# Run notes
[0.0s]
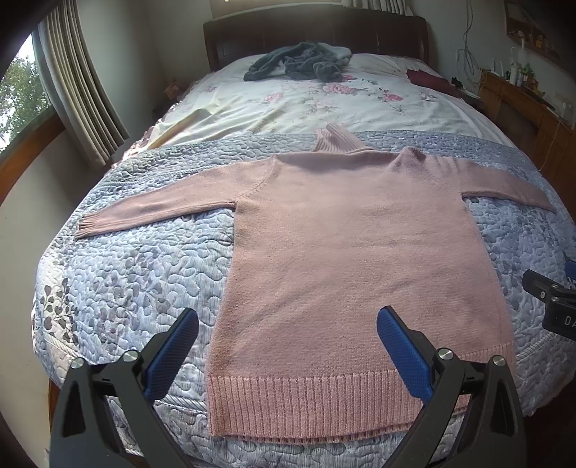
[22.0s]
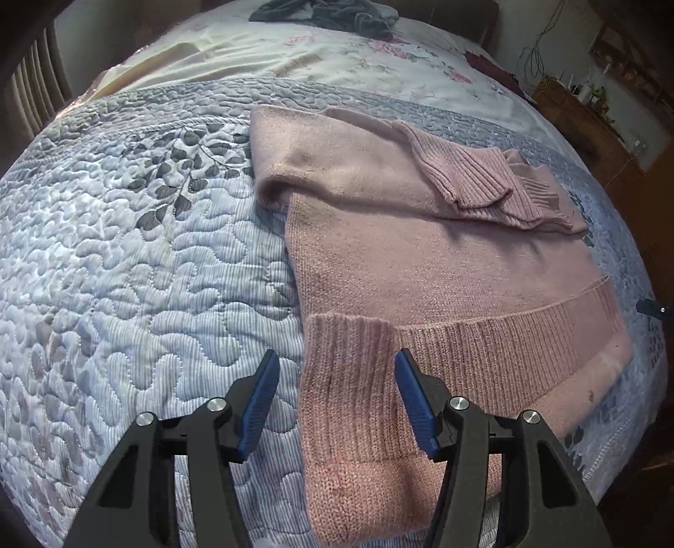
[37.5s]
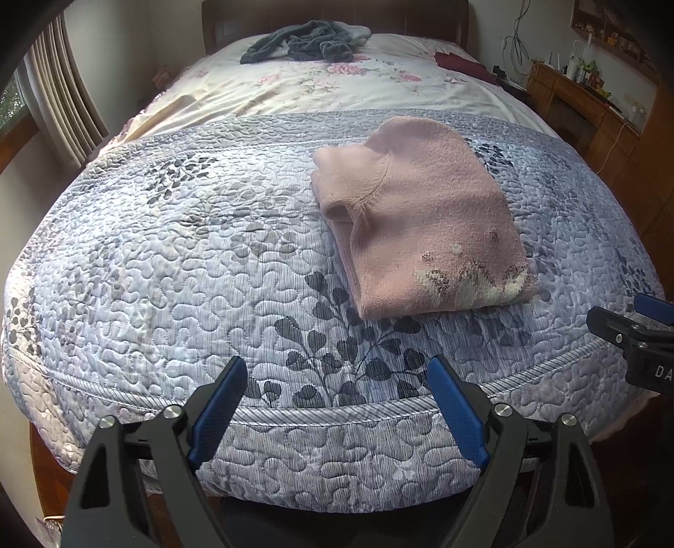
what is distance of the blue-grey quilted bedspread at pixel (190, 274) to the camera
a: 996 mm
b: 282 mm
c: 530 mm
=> b
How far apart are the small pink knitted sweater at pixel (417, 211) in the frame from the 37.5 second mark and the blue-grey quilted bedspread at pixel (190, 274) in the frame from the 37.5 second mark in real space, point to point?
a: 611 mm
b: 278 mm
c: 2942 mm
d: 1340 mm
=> b
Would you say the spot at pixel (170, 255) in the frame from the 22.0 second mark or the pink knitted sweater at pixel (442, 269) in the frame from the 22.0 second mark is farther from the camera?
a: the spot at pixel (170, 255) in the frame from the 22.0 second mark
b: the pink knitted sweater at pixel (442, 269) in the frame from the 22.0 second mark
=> b
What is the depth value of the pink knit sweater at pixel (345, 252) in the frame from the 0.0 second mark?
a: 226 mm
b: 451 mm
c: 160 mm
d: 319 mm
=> d
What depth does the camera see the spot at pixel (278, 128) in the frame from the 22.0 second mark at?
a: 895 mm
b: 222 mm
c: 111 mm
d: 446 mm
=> b
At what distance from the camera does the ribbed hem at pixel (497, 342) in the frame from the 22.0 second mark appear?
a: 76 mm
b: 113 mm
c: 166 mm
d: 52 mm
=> c
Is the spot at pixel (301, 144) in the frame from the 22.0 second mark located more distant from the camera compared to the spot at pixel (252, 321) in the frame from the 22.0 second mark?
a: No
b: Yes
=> b
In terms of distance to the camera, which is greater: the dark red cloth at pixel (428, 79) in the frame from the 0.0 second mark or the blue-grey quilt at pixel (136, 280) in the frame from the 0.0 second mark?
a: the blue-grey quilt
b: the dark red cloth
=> b
